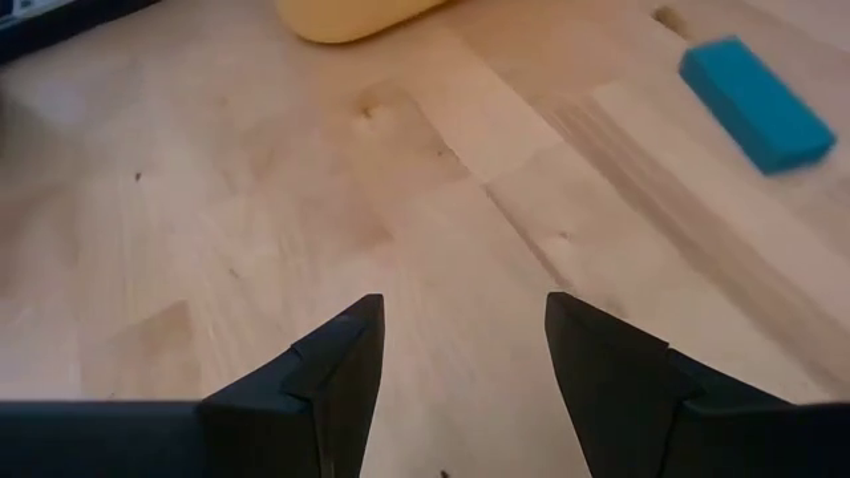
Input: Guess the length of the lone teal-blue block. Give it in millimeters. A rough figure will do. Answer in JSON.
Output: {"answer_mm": 73}
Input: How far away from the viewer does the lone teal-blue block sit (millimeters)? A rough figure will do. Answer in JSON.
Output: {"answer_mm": 179}
